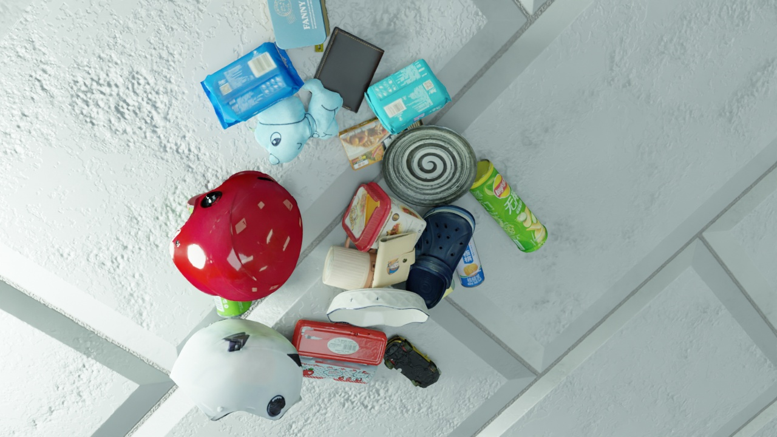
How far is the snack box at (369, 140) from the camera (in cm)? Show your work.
Edge pixels: (346, 155), (393, 135)
True size parallel to the image plane ≈ 9.5 cm
Apparent size = √((393 − 346)² + (155 − 135)²) = 51 px
Focal length ≈ 560 px
Depth = focal length × true size / apparent size = 560 × 9.5 / 51 = 104.3 cm
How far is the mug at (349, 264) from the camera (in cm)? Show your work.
Edge pixels: (323, 263), (375, 263)
True size parallel to the image plane ≈ 10.2 cm
Apparent size = 375 − 323 = 52 px
Depth = focal length × true size / apparent size = 560 × 10.2 / 52 = 109.8 cm
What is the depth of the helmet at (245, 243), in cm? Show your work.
Edge pixels: (172, 239), (302, 238)
True size parallel to the image plane ≈ 22.3 cm
Apparent size = √((302 − 172)² + (239 − 238)²) = 130 px
Depth = focal length × true size / apparent size = 560 × 22.3 / 130 = 96.1 cm
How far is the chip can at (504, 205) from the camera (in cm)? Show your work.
Edge pixels: (477, 165), (543, 245)
True size parallel to the image plane ≈ 20.9 cm
Apparent size = √((543 − 477)² + (245 − 165)²) = 104 px
Depth = focal length × true size / apparent size = 560 × 20.9 / 104 = 112.5 cm
